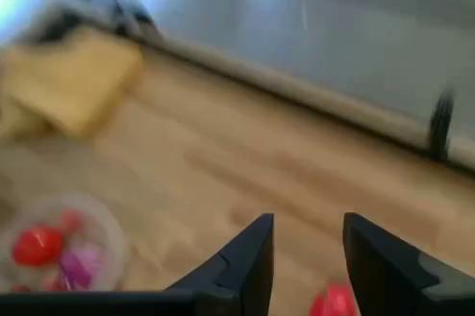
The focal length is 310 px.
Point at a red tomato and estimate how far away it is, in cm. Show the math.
Location: (38, 245)
Opposite edges: (34, 266), (42, 225)
Apparent size = √((42 - 34)² + (266 - 225)²) = 42 px
Real size ≈ 5.1 cm
Distance from the camera = focal length · real size / apparent size = 310 · 5.1 / 42 = 37.6 cm
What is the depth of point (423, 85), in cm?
42.8
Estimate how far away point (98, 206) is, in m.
0.44
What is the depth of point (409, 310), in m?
0.06
